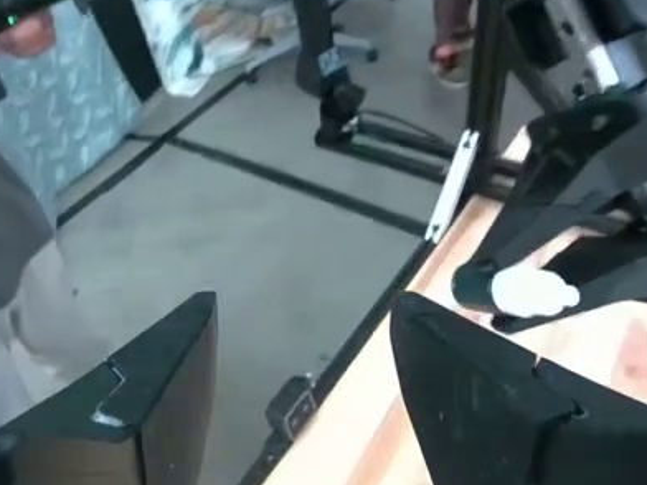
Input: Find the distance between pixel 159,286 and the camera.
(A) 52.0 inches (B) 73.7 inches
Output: (B) 73.7 inches
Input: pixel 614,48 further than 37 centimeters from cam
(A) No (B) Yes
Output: (A) No
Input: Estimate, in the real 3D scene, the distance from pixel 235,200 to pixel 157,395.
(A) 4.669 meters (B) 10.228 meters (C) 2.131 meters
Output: (C) 2.131 meters
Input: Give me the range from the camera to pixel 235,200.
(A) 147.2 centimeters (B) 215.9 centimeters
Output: (B) 215.9 centimeters
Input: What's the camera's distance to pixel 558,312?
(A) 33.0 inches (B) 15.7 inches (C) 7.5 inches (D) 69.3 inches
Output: (C) 7.5 inches
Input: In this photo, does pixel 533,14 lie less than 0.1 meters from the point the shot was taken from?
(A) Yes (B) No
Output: (B) No
